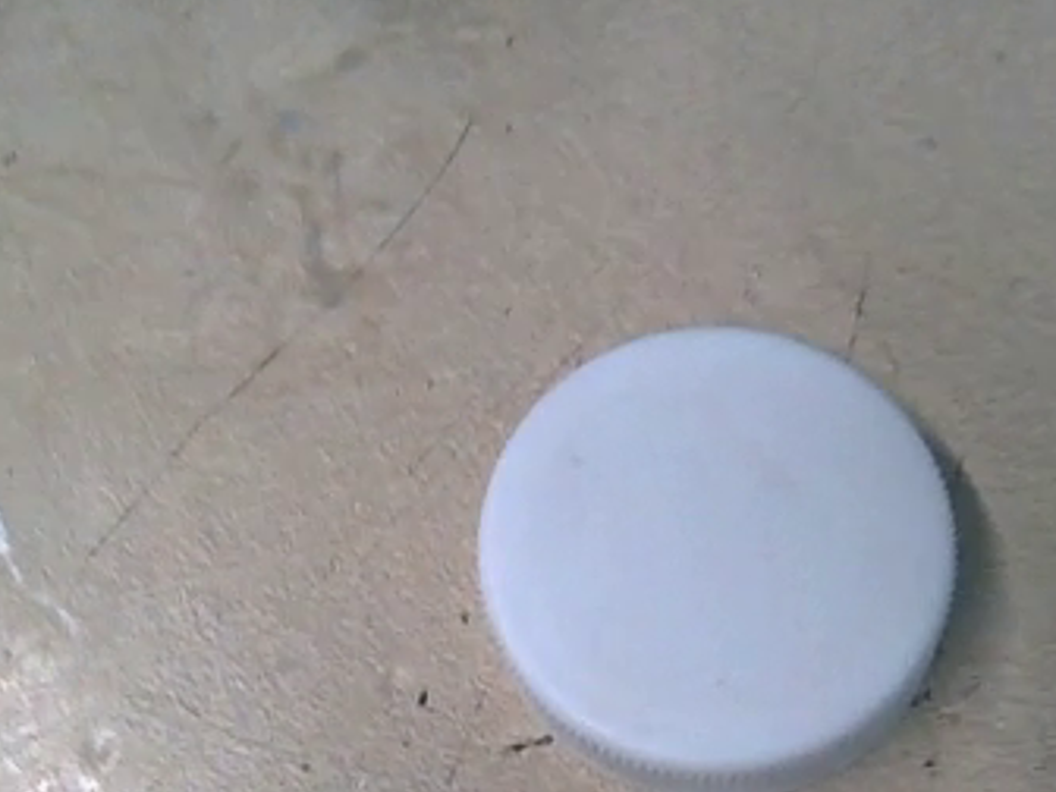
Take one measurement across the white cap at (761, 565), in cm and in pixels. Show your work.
Real span ≈ 3.8 cm
Endpoints: (482, 565), (953, 565)
Span in the image = 953 - 482 = 471 px
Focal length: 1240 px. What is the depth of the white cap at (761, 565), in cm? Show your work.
Distance from the camera = focal length * real span / span in the image = 1240 * 3.8 / 471 = 10.0 cm
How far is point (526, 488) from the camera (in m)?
0.103
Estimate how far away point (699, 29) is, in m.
0.128
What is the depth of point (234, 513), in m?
0.114
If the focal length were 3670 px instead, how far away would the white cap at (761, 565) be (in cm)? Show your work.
Distance from the camera = focal length * real span / span in the image = 3670 * 3.8 / 471 = 29.6 cm
